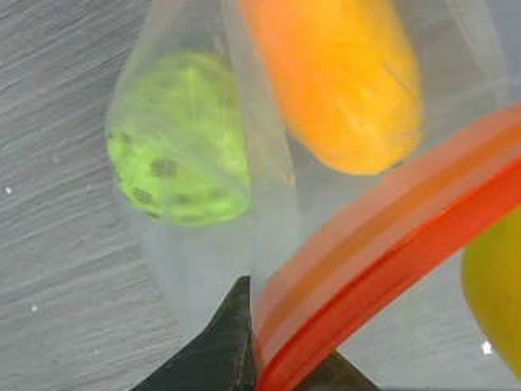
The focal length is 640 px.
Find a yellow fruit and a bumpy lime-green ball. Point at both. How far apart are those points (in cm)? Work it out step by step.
Yellow fruit: pixel (325, 28), depth ~ 26.5 cm
Bumpy lime-green ball: pixel (173, 121), depth ~ 30.0 cm
Difference across the image ~ 7.6 cm
Depth difference = 30.0 - 26.5 = 3.5 cm
Distance = sqrt(difference across the image**2 + depth difference**2) = sqrt(7.6**2 + 3.5**2) = 8.4 cm
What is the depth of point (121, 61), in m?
0.324
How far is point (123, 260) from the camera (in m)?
0.360
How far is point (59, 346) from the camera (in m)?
0.387
